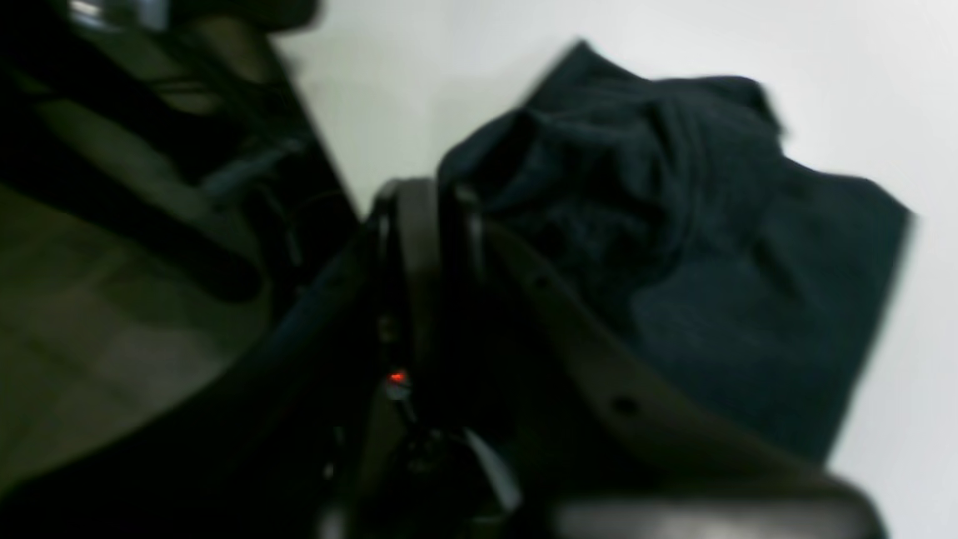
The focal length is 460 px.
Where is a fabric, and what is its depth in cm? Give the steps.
Position in the image: (723, 249)
Opposite edges: (540, 87), (865, 360)
Span in pixels = √((865 - 540)² + (360 - 87)²) = 424 px
Actual span ≈ 19.8 cm
Distance = focal length · actual span / span in pixels = 460 · 19.8 / 424 = 21.5 cm
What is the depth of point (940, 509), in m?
0.177
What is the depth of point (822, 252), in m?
0.211
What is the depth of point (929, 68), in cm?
22.9
